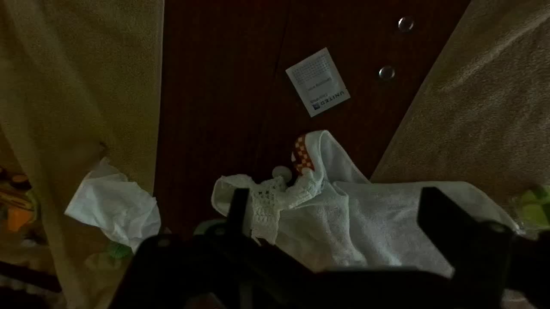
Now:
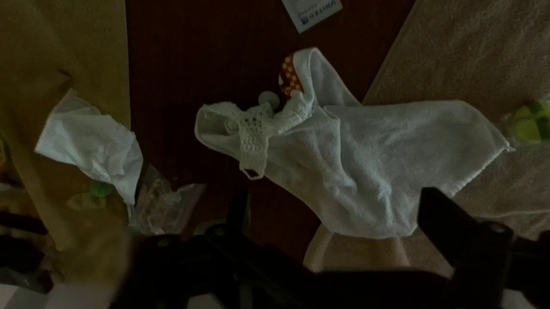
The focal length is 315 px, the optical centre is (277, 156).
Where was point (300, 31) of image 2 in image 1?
[312, 115]
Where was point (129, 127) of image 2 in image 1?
[152, 193]
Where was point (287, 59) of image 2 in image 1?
[299, 139]
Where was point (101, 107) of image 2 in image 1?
[128, 174]
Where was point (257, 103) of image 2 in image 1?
[270, 176]
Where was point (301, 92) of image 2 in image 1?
[312, 170]
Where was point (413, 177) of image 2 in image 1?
[423, 254]
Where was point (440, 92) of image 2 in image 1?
[445, 173]
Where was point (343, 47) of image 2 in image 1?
[351, 130]
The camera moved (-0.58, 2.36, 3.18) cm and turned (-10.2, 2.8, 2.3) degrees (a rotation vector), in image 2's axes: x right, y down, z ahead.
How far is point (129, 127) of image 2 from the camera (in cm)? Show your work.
Same point in image 1: (152, 193)
Lens distortion: small
Corrected for the turn = (152, 193) rotated by (10.2, -2.8, -2.3) degrees = (135, 142)
Shift in y = 142 - 127 = 15 px
Pixels from centre = 142 - 156 = -14 px
Depth = (focal length · move down - pixels from centre · move ahead) / shift = (315 · 2.36 - (-14) · 3.18) / 15 = (743.4 - (-44.52)) / 15 = 787.92 / 15 = 52.5 cm
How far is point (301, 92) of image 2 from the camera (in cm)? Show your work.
Same point in image 1: (312, 170)
Lens distortion: small
Corrected for the turn = (312, 170) rotated by (10.2, -2.8, -2.3) degrees = (296, 113)
Shift in y = 113 - 92 = 21 px
Pixels from centre = 113 - 156 = -43 px
Depth = (focal length · move down - pixels from centre · move ahead) / shift = (315 · 2.36 - (-43) · 3.18) / 21 = (743.4 - (-136.74)) / 21 = 880.14 / 21 = 41.9 cm
